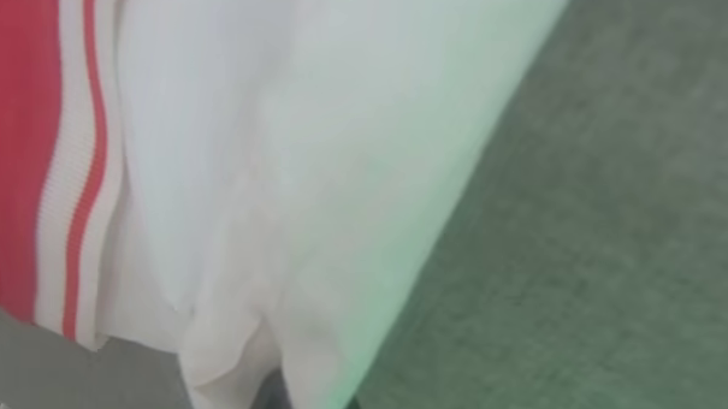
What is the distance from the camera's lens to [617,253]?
3.84 inches

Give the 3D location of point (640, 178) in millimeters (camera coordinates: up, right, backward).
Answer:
(3, 41, -96)

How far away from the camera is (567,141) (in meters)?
0.097

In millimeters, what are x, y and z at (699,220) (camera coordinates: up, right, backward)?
(-3, 50, -95)

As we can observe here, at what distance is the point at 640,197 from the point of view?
9.6 cm

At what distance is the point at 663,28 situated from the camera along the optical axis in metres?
0.093

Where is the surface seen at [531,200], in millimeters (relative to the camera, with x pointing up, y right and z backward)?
(0, 26, -99)

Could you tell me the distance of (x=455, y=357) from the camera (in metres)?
0.105

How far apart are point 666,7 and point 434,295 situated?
0.176 ft

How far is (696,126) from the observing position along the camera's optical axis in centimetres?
9.4

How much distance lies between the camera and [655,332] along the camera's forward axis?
0.098m

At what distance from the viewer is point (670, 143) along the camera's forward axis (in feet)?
0.310

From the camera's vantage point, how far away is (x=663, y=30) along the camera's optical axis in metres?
0.093

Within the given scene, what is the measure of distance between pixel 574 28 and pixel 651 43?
0.011 m
